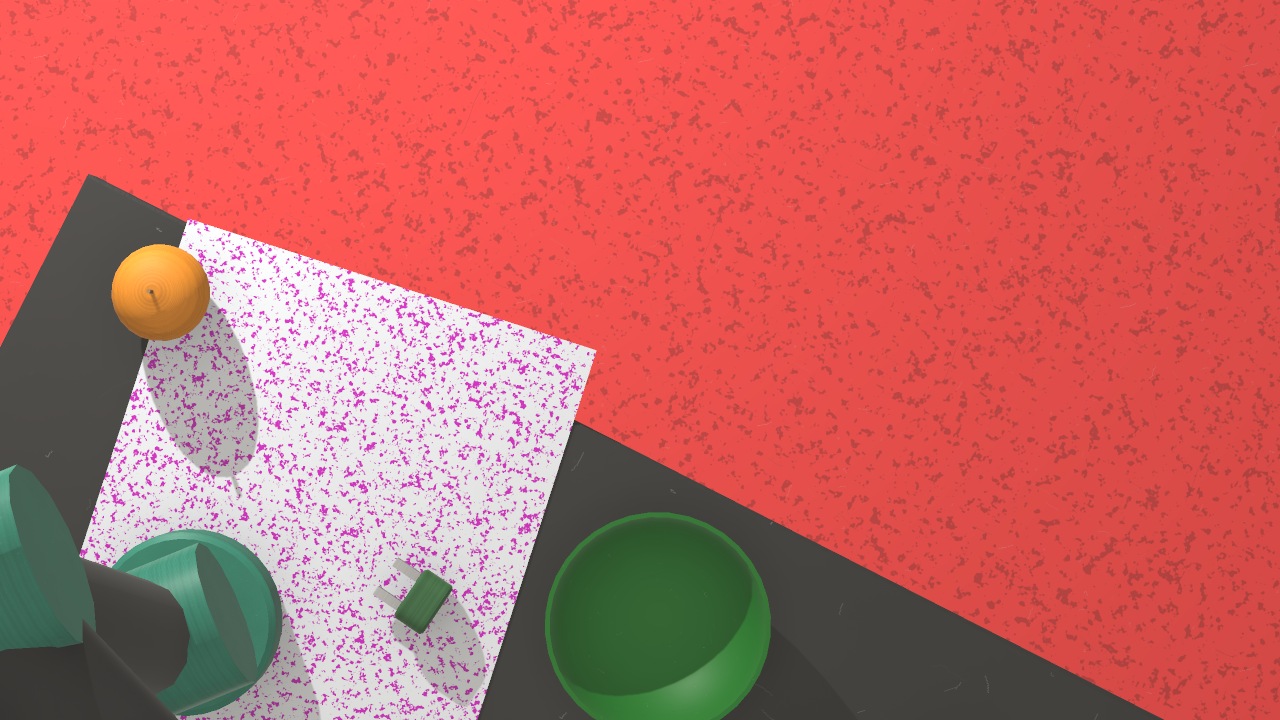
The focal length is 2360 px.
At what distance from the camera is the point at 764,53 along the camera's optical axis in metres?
2.212

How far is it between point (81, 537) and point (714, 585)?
410 mm

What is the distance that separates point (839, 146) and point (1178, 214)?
0.324 meters

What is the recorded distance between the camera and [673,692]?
151.4 cm

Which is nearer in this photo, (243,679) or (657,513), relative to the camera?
(243,679)

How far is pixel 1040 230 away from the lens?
2.212 m

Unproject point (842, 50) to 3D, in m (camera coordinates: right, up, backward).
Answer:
(0.189, 0.290, -2.212)

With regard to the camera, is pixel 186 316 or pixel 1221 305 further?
pixel 1221 305

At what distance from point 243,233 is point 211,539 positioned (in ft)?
2.499

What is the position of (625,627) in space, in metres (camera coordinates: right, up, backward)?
(-0.009, -0.172, -1.523)

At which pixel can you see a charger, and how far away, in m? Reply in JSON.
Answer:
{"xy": [417, 597], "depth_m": 1.502}

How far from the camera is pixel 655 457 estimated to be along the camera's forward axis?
7.258 ft

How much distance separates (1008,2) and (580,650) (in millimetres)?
954

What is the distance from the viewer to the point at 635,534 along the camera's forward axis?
4.939ft

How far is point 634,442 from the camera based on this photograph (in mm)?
2212

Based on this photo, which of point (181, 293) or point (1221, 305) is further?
point (1221, 305)

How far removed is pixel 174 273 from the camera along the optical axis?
147.4 cm

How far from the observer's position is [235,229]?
2.212m
